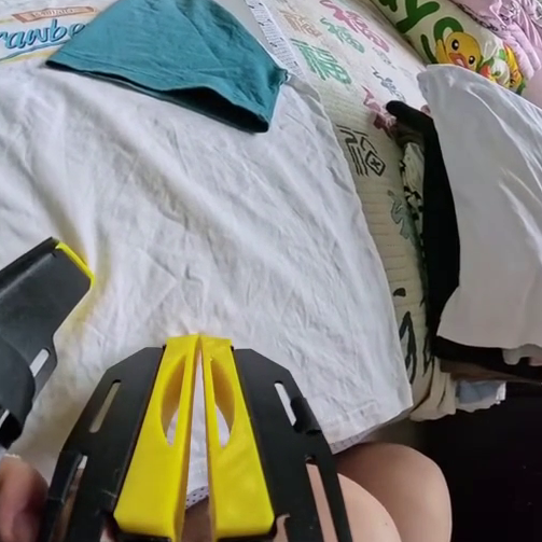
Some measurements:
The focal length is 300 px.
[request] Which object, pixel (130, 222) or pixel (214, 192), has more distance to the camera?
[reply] pixel (214, 192)
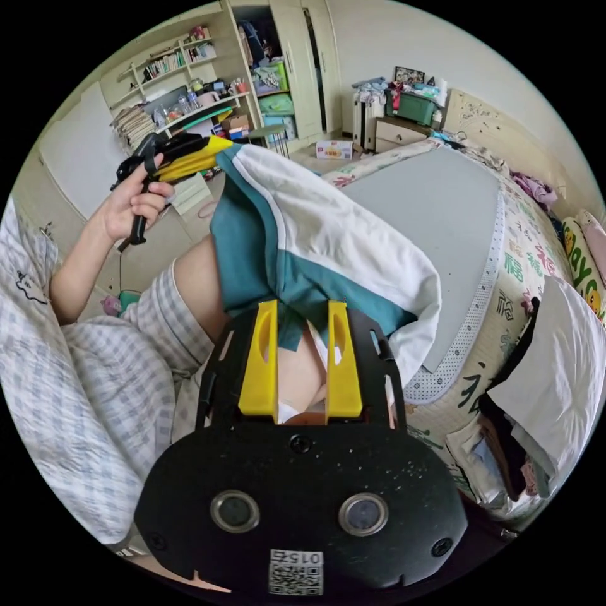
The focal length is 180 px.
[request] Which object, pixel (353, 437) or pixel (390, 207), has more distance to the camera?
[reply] pixel (390, 207)
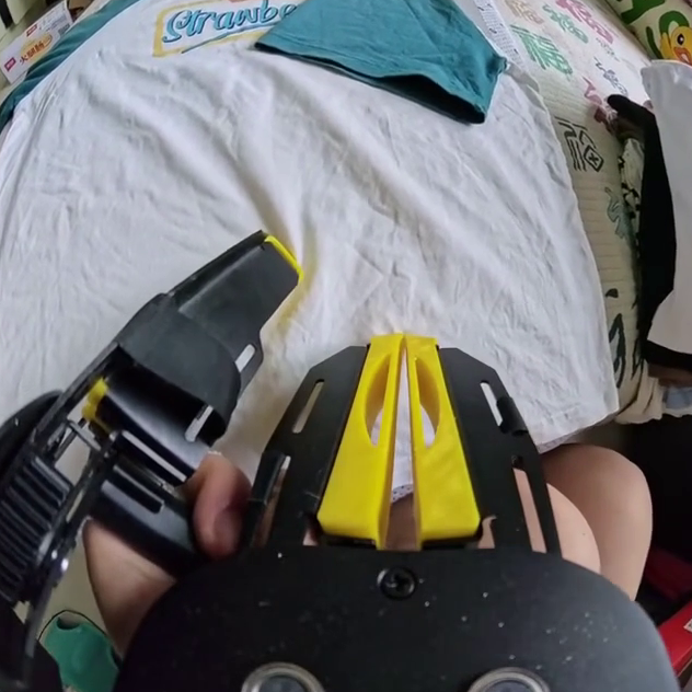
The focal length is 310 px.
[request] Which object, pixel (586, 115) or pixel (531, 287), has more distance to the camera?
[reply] pixel (586, 115)
